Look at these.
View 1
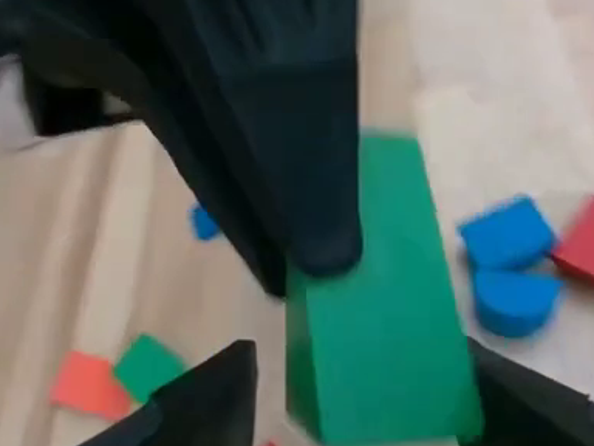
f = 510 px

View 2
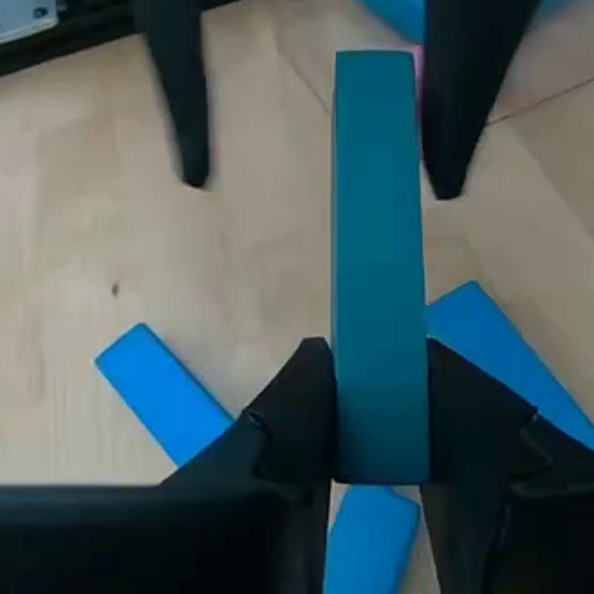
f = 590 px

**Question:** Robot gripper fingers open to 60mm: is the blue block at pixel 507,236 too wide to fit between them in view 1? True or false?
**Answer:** false

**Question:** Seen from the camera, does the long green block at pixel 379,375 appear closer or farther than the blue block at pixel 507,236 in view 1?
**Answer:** closer

